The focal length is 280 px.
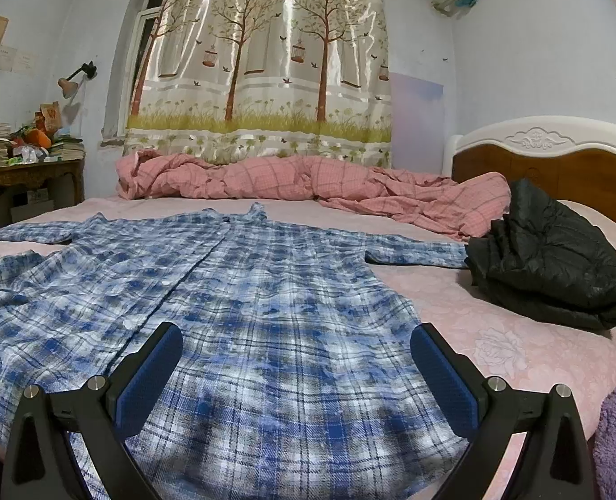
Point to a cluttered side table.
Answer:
[20,167]

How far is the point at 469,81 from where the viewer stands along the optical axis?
1274mm

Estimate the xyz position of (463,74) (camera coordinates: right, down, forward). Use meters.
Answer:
(1.036, -1.140, 1.311)

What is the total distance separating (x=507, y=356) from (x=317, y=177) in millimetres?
1056

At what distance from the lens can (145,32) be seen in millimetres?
1225

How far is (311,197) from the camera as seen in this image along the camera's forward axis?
4.027ft

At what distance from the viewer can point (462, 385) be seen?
2.69 inches

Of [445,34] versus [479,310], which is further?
[445,34]

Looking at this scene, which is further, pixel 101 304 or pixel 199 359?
pixel 101 304

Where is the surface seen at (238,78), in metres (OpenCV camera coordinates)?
(-0.384, -0.969, 1.294)

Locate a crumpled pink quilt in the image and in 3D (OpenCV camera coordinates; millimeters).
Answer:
[320,189], at (52, -256, 1149)

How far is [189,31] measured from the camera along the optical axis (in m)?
1.085

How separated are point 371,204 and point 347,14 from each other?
1.319 m

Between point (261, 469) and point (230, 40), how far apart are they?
1807 mm

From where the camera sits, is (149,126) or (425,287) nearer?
(425,287)

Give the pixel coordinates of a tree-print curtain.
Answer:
(266, 55)

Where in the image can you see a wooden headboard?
(565, 176)

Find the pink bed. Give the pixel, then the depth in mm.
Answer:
[476,314], 290 mm

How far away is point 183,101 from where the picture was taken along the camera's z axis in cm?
122.3

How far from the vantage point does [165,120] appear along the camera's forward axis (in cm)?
121.7

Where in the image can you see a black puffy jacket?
[552,265]

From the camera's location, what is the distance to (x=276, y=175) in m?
1.174

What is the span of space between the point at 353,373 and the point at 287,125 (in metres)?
1.327
